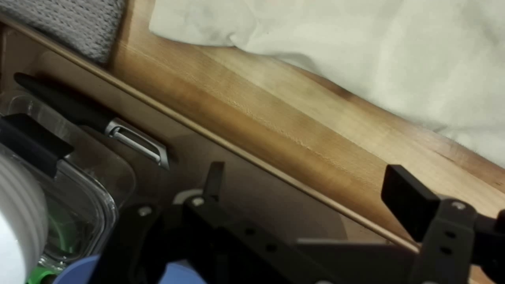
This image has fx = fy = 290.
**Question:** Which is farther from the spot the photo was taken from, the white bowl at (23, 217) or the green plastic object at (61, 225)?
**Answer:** green plastic object

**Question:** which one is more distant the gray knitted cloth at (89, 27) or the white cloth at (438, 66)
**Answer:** gray knitted cloth

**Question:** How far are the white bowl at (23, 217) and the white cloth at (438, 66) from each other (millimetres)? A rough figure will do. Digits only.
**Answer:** 293

